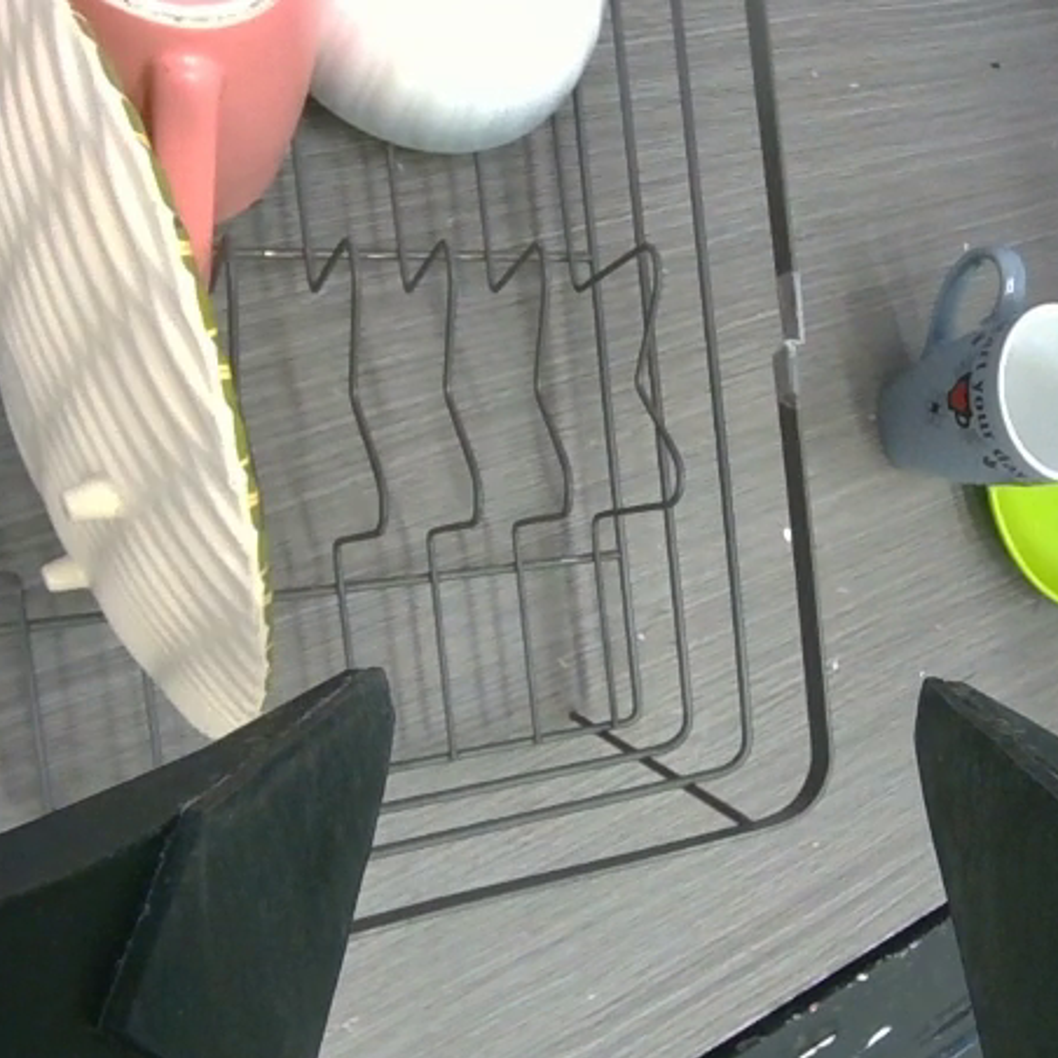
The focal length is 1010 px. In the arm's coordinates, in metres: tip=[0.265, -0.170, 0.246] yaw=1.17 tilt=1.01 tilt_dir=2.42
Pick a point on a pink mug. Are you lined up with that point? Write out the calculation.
Pink mug: at (209, 57)
Where the gripper would land if lowered straight down: (361, 655)
Error right in the picture ≈ -0.059 m
Error up in the picture ≈ 0.136 m
Picture right, in the arm's axes = (cos(yaw), sin(yaw)) = (cos(1.17), sin(1.17)) = (0.390, 0.921)
Picture up, in the arm's axes = (-sin(yaw), cos(yaw)) = (-0.921, 0.390)
Move = error right × picture right + error up × picture up = -0.059 × (0.390, 0.921) + 0.136 × (-0.921, 0.390) = (-0.148, -0.001) m
New position = tip + move = (0.265, -0.170) + (-0.148, -0.001) = (0.117, -0.171) m
Distance to move = √((-0.148)² + (-0.001)²) = 0.148 m
Lined up (within 0.02 m)? 0.148 ≥ 0.02, so no
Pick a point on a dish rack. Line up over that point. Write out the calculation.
Dish rack: at (504, 321)
Where the gripper would land if lowered straight down: (361, 655)
Error right in the picture ≈ 0.049 m
Error up in the picture ≈ 0.124 m
Picture right, in the arm's axes = (cos(yaw), sin(yaw)) = (cos(1.17), sin(1.17)) = (0.390, 0.921)
Picture up, in the arm's axes = (-sin(yaw), cos(yaw)) = (-0.921, 0.390)
Move = error right × picture right + error up × picture up = 0.049 × (0.390, 0.921) + 0.124 × (-0.921, 0.390) = (-0.095, 0.093) m
New position = tip + move = (0.265, -0.170) + (-0.095, 0.093) = (0.170, -0.077) m
Distance to move = √((-0.095)² + 0.093²) = 0.133 m
Already lined up (within 0.02 m)? 0.133 ≥ 0.02, so no
